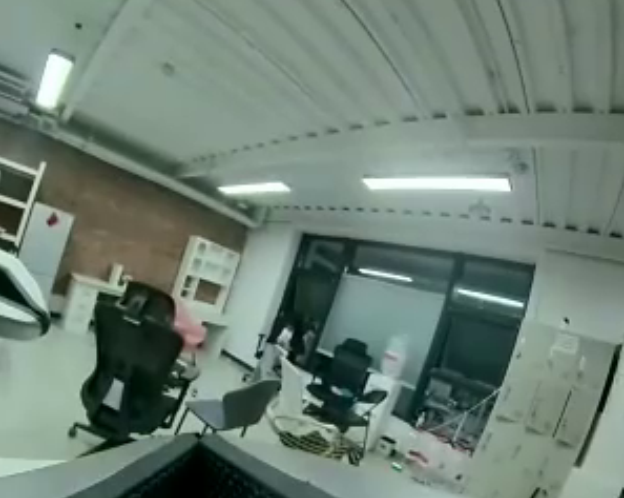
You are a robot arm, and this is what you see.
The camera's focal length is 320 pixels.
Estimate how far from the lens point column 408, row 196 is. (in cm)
387.4 centimetres
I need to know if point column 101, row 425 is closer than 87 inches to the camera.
yes
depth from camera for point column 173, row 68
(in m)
2.313 metres
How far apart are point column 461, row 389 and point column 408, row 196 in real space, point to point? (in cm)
230.8 centimetres
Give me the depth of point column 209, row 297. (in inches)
203.2 inches
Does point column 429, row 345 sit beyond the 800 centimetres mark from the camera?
no
